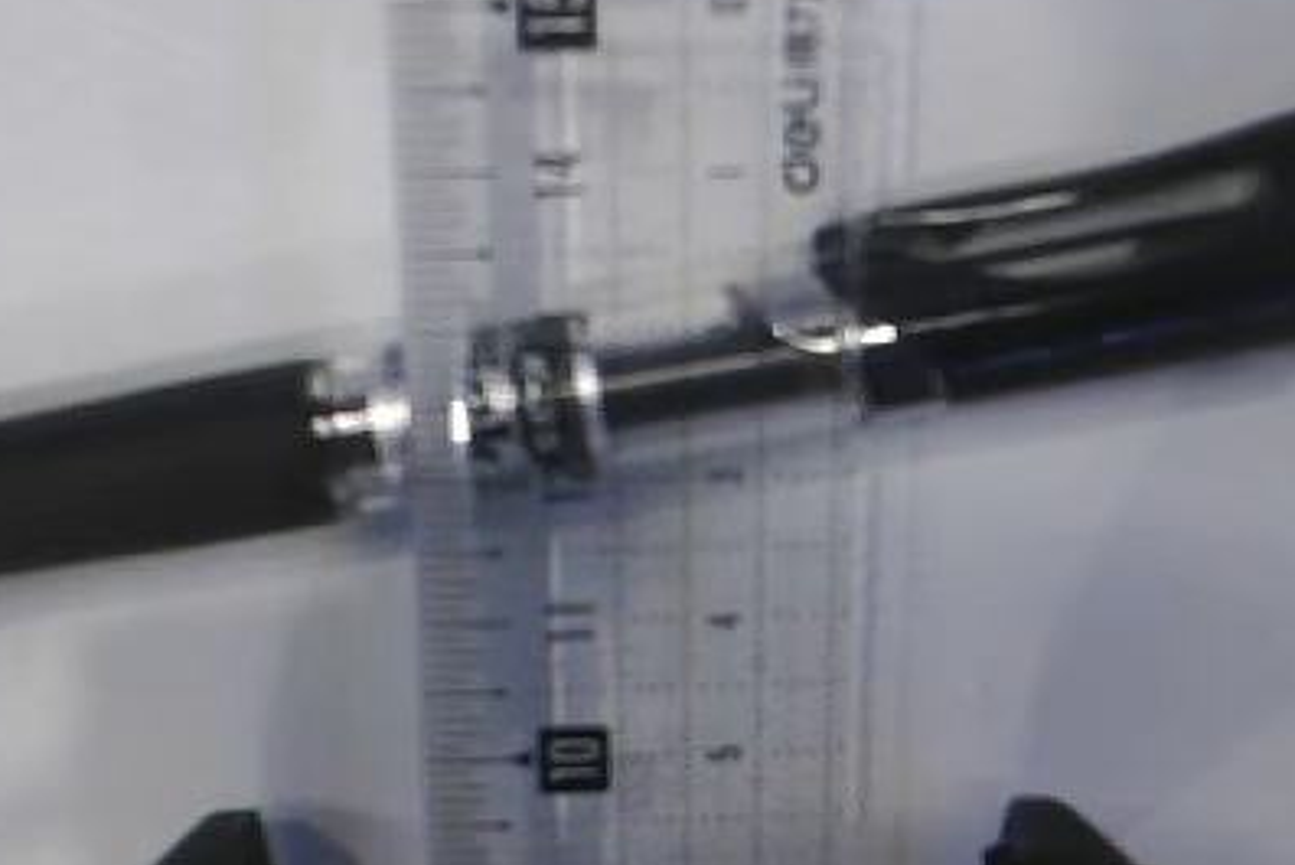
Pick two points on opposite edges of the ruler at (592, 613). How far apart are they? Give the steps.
Physical size ≈ 3.3 cm
Edge pixels: (422, 613), (862, 613)
Size in pixels = 862 - 422 = 440 px
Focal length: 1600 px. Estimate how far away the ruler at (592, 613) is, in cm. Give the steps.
Depth = focal length · physical size / size in pixels = 1600 · 3.3 / 440 = 12.0 cm
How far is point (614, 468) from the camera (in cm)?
11.2
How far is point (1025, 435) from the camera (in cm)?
11.9
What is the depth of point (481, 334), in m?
0.109
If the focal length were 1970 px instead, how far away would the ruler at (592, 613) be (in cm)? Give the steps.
Depth = focal length · physical size / size in pixels = 1970 · 3.3 / 440 = 14.8 cm
